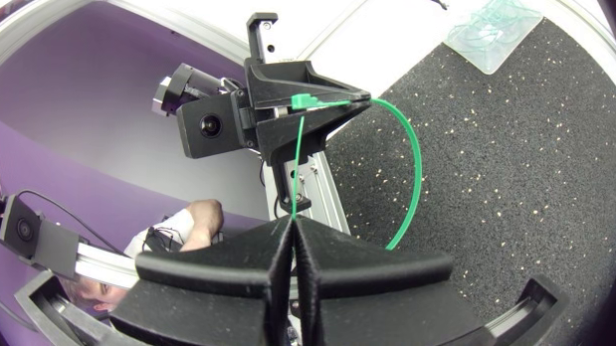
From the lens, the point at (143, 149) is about 130 cm away.
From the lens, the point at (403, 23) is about 44 cm away.
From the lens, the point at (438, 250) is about 27 cm away.
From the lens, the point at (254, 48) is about 16 cm away.
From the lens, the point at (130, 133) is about 126 cm away.
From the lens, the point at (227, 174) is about 178 cm away.
